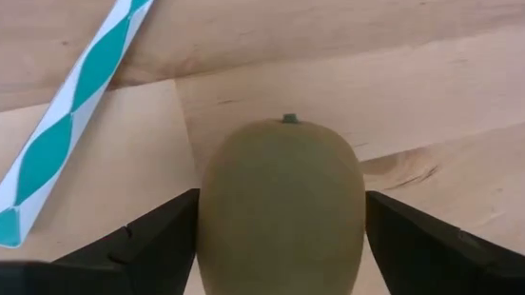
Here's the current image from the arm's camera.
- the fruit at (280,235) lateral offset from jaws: 5 mm left
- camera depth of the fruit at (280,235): 86 mm
